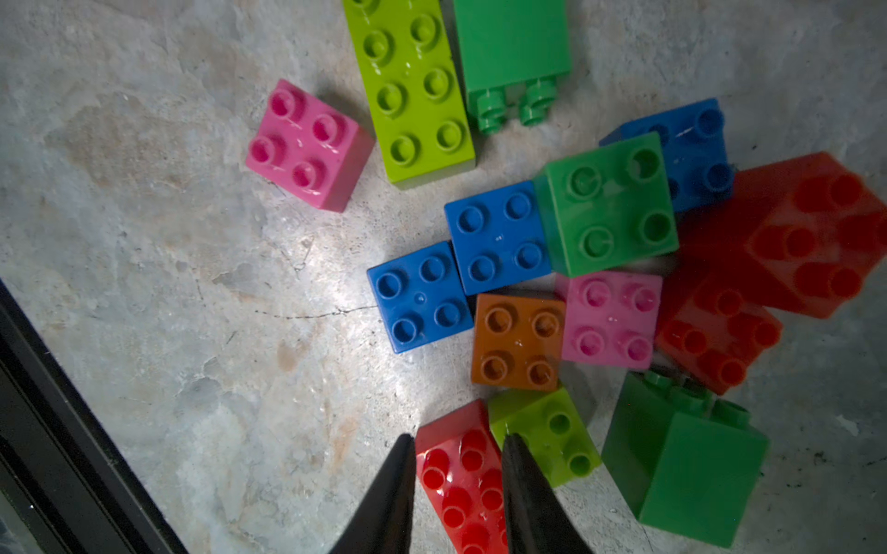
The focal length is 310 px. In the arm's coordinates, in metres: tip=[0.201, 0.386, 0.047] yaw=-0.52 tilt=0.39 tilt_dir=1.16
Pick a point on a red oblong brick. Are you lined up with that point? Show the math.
Red oblong brick: pixel (460, 478)
Going straight down, the gripper lands at: (457, 392)
Error right in the image ~ 0.001 m
Error up in the image ~ -0.025 m
Image right, in the arm's axes = (cos(yaw), sin(yaw)) = (cos(-0.52), sin(-0.52)) = (0.868, -0.497)
Image up, in the arm's axes = (-sin(yaw), cos(yaw)) = (0.497, 0.868)
Move = error right * image right + error up * image up = 0.001 * (0.868, -0.497) + (-0.025) * (0.497, 0.868) = (-0.012, -0.022) m
Goal = tip + move = (0.201, 0.386) + (-0.012, -0.022) = (0.189, 0.364) m
Length of the move = sqrt((-0.012)**2 + (-0.022)**2) = 0.025 m
Lined up (within 0.02 m)? 0.025 >= 0.02, so no
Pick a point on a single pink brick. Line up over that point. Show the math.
Single pink brick: pixel (308, 144)
Going straight down, the gripper lands at: (457, 392)
Error right in the image ~ -0.052 m
Error up in the image ~ 0.090 m
Image right, in the arm's axes = (cos(yaw), sin(yaw)) = (cos(-0.52), sin(-0.52)) = (0.868, -0.497)
Image up, in the arm's axes = (-sin(yaw), cos(yaw)) = (0.497, 0.868)
Move = error right * image right + error up * image up = -0.052 * (0.868, -0.497) + 0.090 * (0.497, 0.868) = (0.000, 0.104) m
Goal = tip + move = (0.201, 0.386) + (0.000, 0.104) = (0.201, 0.490) m
Length of the move = sqrt(0.000**2 + 0.104**2) = 0.104 m
Lined up before moving (within 0.02 m)? 0.104 >= 0.02, so no
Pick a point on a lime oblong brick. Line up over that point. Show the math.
Lime oblong brick: pixel (412, 91)
Going straight down, the gripper lands at: (457, 392)
Error right in the image ~ -0.015 m
Error up in the image ~ 0.105 m
Image right, in the arm's axes = (cos(yaw), sin(yaw)) = (cos(-0.52), sin(-0.52)) = (0.868, -0.497)
Image up, in the arm's axes = (-sin(yaw), cos(yaw)) = (0.497, 0.868)
Move = error right * image right + error up * image up = -0.015 * (0.868, -0.497) + 0.105 * (0.497, 0.868) = (0.039, 0.099) m
Goal = tip + move = (0.201, 0.386) + (0.039, 0.099) = (0.240, 0.485) m
Length of the move = sqrt(0.039**2 + 0.099**2) = 0.106 m
Lined up before moving (within 0.02 m)? 0.106 >= 0.02, so no
